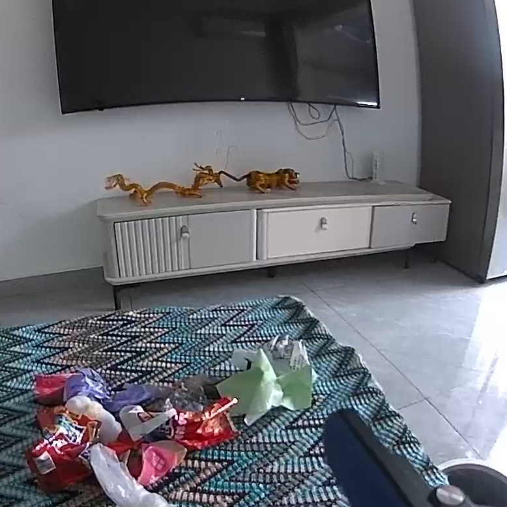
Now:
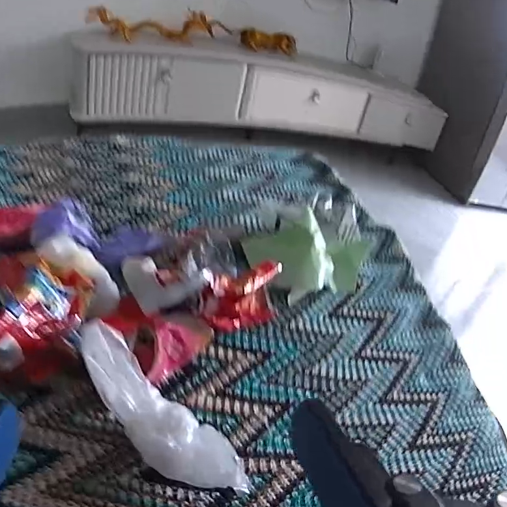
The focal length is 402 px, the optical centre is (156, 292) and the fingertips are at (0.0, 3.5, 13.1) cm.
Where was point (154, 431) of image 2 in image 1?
out of view
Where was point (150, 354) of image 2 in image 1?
[139, 465]
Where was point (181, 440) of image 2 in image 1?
out of view
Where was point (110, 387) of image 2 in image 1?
[109, 483]
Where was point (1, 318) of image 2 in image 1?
[41, 443]
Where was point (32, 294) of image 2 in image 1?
[59, 430]
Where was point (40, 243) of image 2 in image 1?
[68, 400]
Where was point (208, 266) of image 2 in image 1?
[179, 406]
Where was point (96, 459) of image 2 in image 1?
out of view
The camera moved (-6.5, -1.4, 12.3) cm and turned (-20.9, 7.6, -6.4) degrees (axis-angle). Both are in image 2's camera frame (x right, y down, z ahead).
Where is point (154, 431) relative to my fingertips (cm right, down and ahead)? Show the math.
Same point in image 1: out of view, so can't triangulate
Estimated depth ≈ 18.7 cm
Right of the camera ≈ -0.1 cm
Down from the camera ≈ 6.8 cm
Offset = (right, down, depth) - fingertips = (-0.1, 6.8, 18.7) - (0.0, 3.5, 13.1) = (-0.1, 3.3, 5.6) cm
If I closed now, would that point be between the fingertips? no
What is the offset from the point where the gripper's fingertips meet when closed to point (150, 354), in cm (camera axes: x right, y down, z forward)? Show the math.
Same point in image 1: (139, 465)
Lens distortion: large, but it has little effect on this depth
Corrected for the turn = (139, 465) rotated by (20.9, -7.6, 6.4) degrees = (78, 305)
Shift in x = 78 - 150 = -72 px
Pixels from centre = 78 - 156 = -78 px
Depth = (focal length * move right - pixels from centre * move ahead) / shift = (402 * (-6.5) - (-78) * 12.3) / (-72) = (-2613 - (-959.4)) / (-72) = -1653.6 / (-72) = 23.0 cm
Right of the camera = (x - centre x) * depth / focal length = (150 - 156) * 23.0 / 402 = -0.3 cm
Down from the camera = (y - centre y) * depth / focal length = (354 - 292) * 23.0 / 402 = 3.5 cm
Offset = (right, down, depth) - fingertips = (-0.3, 3.5, 23.0) - (0.0, 3.5, 13.1) = (-0.3, 0.0, 9.9) cm
If I closed now, would that point be between the fingertips? no
